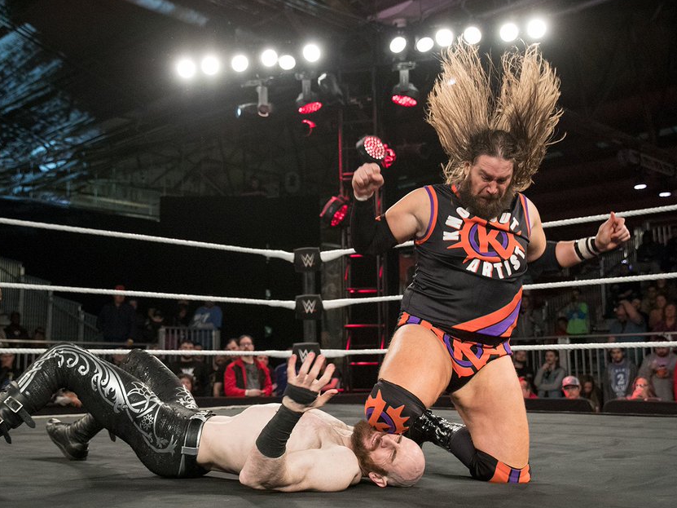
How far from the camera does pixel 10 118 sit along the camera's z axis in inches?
385

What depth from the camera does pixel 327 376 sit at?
61.9 inches

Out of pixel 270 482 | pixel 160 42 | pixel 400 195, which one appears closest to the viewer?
pixel 270 482

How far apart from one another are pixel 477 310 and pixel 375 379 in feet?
16.8

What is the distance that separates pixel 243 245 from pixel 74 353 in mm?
7873

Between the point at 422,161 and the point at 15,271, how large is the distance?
6.14m

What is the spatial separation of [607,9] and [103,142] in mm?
6947

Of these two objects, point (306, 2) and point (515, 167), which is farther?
point (306, 2)

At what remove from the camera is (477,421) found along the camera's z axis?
7.09 ft

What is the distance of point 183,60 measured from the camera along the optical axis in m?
6.99

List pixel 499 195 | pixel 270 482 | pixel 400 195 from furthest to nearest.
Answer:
pixel 400 195
pixel 499 195
pixel 270 482

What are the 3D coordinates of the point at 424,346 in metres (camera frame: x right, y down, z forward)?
(0.23, 0.25, 2.10)

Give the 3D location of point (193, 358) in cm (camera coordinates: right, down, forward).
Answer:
(-138, 99, 724)

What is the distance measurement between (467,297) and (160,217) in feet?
28.7

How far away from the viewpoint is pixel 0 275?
10.6 metres

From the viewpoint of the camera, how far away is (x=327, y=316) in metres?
11.5

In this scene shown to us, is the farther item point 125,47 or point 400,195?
point 400,195

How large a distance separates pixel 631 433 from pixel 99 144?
9295 millimetres

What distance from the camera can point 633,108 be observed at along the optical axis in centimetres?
943

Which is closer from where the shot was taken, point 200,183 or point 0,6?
point 0,6

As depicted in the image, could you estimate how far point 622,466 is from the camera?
7.14 feet

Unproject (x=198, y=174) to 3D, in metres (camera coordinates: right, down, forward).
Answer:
(-2.21, -1.25, 12.00)

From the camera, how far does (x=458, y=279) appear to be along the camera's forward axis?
2153 millimetres
